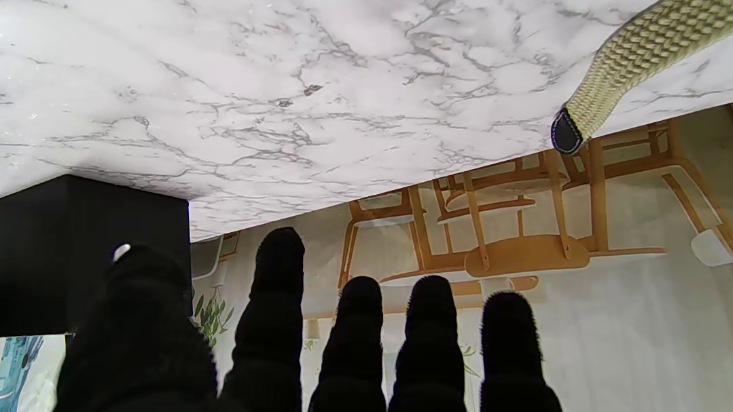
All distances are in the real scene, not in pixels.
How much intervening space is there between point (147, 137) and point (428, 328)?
261 mm

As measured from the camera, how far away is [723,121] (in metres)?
0.575

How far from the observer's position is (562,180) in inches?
23.97

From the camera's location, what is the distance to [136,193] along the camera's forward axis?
0.388m

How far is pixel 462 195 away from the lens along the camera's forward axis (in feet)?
2.176

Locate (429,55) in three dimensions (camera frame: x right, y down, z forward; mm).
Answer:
(36, -87, 226)

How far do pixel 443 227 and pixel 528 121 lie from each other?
343 mm

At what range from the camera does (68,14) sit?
157 millimetres

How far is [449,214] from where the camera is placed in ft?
2.195

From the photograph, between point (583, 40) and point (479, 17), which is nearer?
point (479, 17)

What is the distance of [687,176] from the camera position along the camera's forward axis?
56.4cm

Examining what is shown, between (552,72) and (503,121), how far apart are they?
0.075m

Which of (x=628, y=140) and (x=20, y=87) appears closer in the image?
(x=20, y=87)

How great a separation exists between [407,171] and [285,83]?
23.5 cm

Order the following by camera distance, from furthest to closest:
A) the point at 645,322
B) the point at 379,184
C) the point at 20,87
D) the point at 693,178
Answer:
the point at 693,178 > the point at 645,322 > the point at 379,184 > the point at 20,87

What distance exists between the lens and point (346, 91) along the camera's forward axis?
0.253 metres

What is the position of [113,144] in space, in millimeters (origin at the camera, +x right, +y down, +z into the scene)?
(-199, -48, 281)

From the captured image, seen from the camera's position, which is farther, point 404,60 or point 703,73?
point 703,73

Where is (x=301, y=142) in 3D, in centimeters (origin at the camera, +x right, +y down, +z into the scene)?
(-5.7, -5.5, 32.4)

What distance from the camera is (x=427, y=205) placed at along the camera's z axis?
68.8 centimetres

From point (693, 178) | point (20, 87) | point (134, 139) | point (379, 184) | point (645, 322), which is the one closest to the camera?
point (20, 87)

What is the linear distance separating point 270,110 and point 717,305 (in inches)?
24.23

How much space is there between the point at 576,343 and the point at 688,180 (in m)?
0.282
